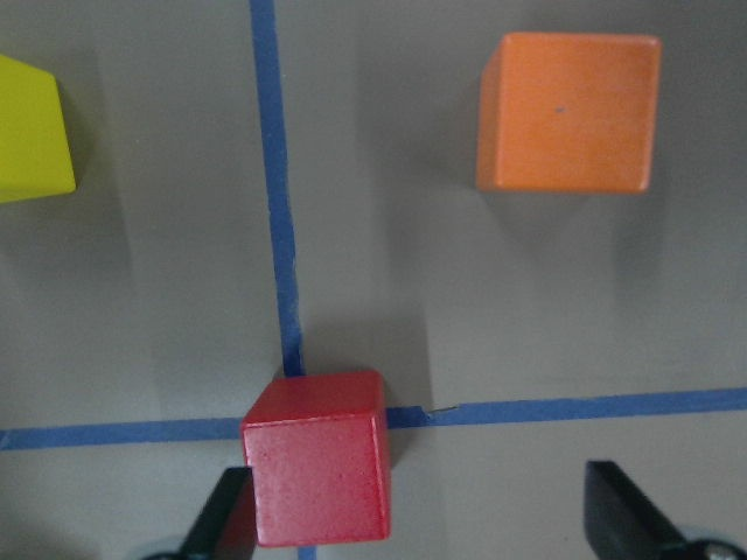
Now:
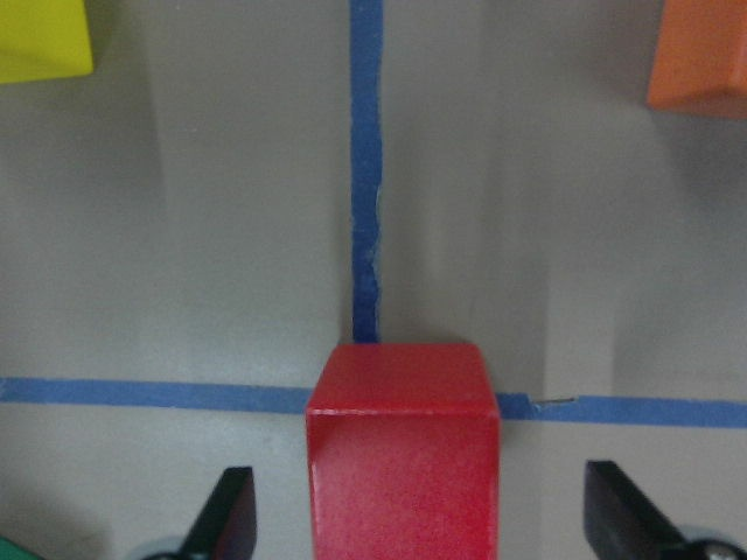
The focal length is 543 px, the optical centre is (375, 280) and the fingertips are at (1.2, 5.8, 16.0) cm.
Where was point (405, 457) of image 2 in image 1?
[316, 453]
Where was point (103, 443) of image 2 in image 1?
[91, 477]
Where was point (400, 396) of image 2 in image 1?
[310, 408]
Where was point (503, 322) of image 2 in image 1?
[396, 352]
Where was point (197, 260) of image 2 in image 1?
[160, 323]
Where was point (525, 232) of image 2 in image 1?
[404, 284]
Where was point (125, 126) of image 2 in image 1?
[101, 227]
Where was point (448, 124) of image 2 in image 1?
[340, 211]
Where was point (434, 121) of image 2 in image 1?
[329, 210]
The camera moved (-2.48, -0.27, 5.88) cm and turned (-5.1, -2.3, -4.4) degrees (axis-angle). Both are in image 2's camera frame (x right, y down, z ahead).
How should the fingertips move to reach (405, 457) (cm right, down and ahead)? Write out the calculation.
In image 1: (316, 453)
Lens distortion: small
Without the rotation = (316, 453) rotated by (5.1, 2.3, 4.4) degrees = (328, 397)
Shift in x = 328 - 405 = -77 px
Pixels from centre = 328 - 375 = -47 px
Depth = (focal length × move right - pixels from centre × move ahead) / shift = (543 × (-2.48) - (-47) × 5.88) / (-77) = (-1346.64 - (-276.36)) / (-77) = -1070.28 / (-77) = 13.9 cm
Right of the camera = (x - centre x) × depth / focal length = (405 - 375) × 13.9 / 543 = 0.8 cm
Down from the camera = (y - centre y) × depth / focal length = (457 - 280) × 13.9 / 543 = 4.5 cm
Offset = (right, down, depth) - fingertips = (0.8, 4.5, 13.9) - (1.2, 5.8, 16.0) = (-0.4, -1.3, -2.1) cm
If I closed now, would that point be between the fingertips? maybe
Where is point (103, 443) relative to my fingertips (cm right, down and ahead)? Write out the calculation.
In image 1: (91, 477)
Lens distortion: small
Without the rotation = (91, 477) rotated by (5.1, 2.3, 4.4) degrees = (113, 400)
Shift in y = 400 - 443 = -43 px
Pixels from centre = 400 - 280 = 120 px
Depth = (focal length × move down - pixels from centre × move ahead) / shift = (543 × (-0.27) - 120 × 5.88) / (-43) = (-146.61 - 705.6) / (-43) = -852.21 / (-43) = 19.8 cm
Right of the camera = (x - centre x) × depth / focal length = (103 - 375) × 19.8 / 543 = -9.9 cm
Down from the camera = (y - centre y) × depth / focal length = (443 - 280) × 19.8 / 543 = 5.9 cm
Offset = (right, down, depth) - fingertips = (-9.9, 5.9, 19.8) - (1.2, 5.8, 16.0) = (-11.1, 0.1, 3.8) cm
If I closed now, would that point be between the fingertips? no
